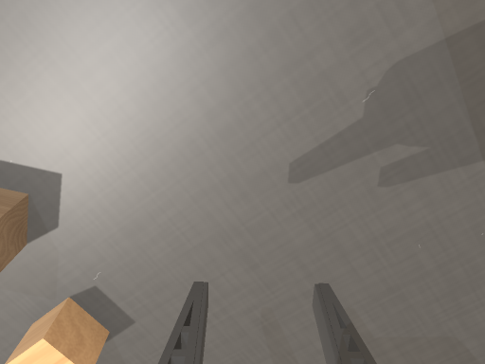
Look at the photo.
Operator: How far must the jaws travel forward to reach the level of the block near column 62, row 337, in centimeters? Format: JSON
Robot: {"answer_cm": 4.3}
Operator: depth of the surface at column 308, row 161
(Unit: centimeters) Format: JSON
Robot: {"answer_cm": 19.4}
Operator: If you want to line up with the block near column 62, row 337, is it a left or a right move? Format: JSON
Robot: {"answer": "left"}
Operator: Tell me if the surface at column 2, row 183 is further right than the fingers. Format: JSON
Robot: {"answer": false}
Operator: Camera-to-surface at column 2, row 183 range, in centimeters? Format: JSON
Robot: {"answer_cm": 20.2}
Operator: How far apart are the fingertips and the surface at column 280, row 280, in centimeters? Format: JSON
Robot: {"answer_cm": 7.7}
